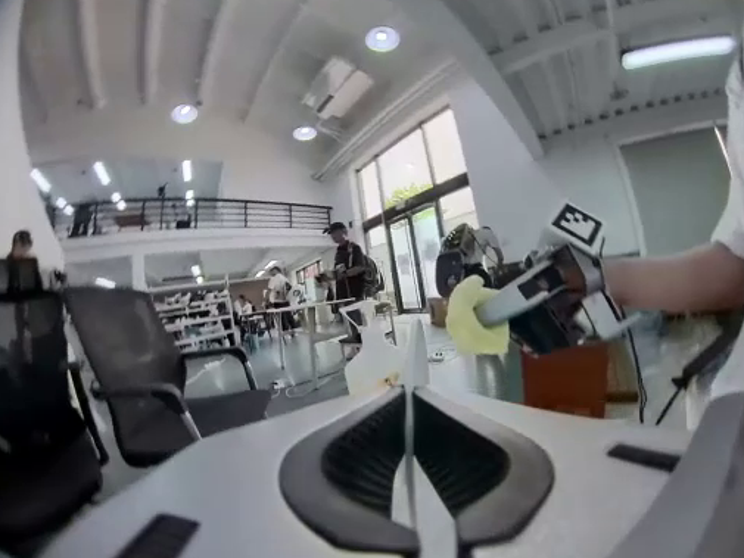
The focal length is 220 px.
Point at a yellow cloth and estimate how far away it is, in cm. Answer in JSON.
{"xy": [473, 340], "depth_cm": 21.4}
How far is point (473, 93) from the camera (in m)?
3.27
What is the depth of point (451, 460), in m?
0.07
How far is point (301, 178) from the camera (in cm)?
569.6
